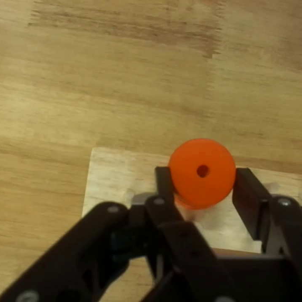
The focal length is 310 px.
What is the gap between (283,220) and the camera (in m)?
0.11

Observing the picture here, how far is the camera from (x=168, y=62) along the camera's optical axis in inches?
8.63

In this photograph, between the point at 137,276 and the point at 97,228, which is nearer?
the point at 97,228

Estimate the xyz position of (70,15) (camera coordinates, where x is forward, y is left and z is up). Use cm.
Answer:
(21.6, 5.6, 9.5)

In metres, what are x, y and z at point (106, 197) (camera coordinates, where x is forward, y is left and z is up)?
(0.200, 0.029, -0.030)

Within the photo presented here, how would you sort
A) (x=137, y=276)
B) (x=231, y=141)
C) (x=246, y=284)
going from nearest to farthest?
(x=246, y=284) < (x=137, y=276) < (x=231, y=141)

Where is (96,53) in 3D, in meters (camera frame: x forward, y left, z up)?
(0.214, 0.038, 0.068)

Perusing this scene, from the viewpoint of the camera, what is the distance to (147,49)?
219 millimetres

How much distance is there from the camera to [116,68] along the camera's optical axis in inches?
8.42

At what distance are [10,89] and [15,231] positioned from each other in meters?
0.09

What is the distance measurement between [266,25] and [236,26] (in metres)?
0.02

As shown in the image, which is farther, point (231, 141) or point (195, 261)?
point (231, 141)

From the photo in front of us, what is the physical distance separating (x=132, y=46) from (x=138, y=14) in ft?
0.08

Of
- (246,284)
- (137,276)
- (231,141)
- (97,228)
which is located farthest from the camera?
(231,141)

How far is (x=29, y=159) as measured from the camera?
0.20 m

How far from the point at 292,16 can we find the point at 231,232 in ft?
0.55

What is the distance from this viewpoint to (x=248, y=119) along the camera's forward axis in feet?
0.72

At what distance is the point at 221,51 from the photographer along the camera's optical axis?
0.23 m

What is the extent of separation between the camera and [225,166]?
0.16m

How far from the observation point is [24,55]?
207mm

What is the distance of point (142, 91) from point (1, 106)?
94 mm

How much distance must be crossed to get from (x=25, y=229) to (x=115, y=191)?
61 mm
